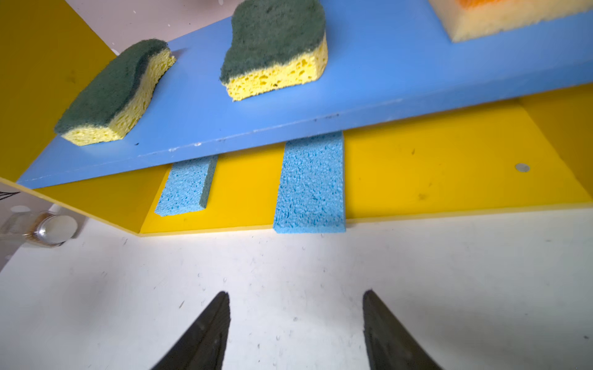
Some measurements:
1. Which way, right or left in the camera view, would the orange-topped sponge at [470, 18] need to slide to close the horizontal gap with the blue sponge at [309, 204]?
left
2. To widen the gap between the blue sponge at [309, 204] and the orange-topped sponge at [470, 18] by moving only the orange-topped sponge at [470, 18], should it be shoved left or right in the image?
right
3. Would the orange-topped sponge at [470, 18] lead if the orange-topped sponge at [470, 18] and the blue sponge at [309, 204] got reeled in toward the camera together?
yes
